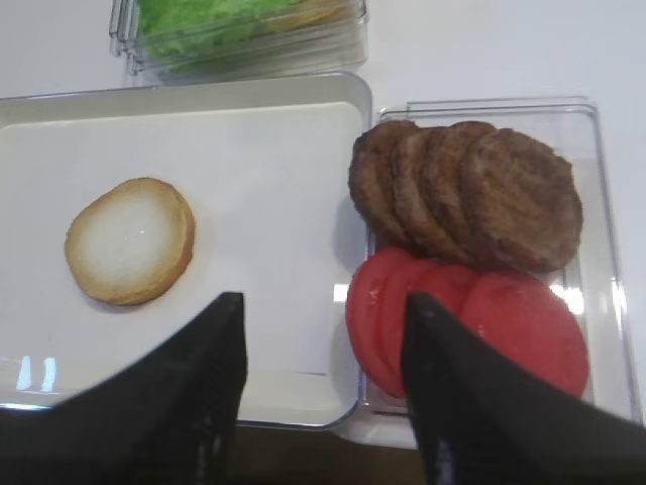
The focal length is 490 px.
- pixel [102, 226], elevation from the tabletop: 22 millimeters.
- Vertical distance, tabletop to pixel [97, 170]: 0 millimeters.
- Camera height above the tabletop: 318 millimeters.
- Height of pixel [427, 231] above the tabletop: 57 millimeters.
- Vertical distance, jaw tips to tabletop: 198 millimeters.
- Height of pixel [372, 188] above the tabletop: 69 millimeters.
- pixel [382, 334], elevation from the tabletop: 61 millimeters.
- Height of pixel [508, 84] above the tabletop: 0 millimeters.
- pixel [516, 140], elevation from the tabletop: 52 millimeters.
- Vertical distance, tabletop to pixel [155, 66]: 37 millimeters.
